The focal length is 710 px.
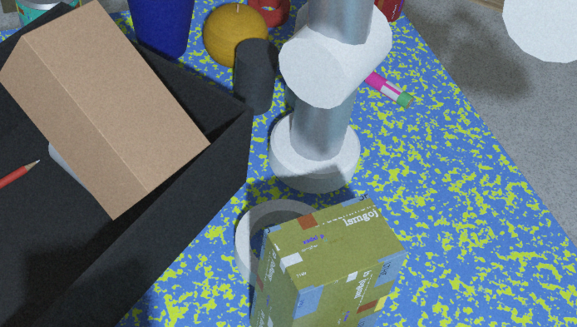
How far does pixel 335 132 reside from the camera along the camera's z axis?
0.752m

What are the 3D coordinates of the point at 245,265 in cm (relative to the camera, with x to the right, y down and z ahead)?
(-4.3, 10.2, 70.3)

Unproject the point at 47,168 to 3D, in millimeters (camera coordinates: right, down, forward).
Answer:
(-267, 5, 775)

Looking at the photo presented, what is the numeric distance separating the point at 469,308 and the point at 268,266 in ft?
0.851

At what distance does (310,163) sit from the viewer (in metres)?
0.781

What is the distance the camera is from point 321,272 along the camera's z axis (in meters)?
0.543

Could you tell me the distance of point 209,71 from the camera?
0.904m

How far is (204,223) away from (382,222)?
0.236 meters

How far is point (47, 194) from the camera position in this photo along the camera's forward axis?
75.3cm

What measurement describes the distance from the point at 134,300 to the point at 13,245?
14.1cm

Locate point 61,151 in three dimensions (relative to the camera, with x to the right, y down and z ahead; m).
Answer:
(-0.209, -0.011, 0.644)

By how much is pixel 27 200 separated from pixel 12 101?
0.386 ft

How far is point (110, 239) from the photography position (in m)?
0.728

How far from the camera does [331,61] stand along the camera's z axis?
0.650 metres

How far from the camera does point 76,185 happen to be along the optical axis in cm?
76.5

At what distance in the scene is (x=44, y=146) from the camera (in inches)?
31.23
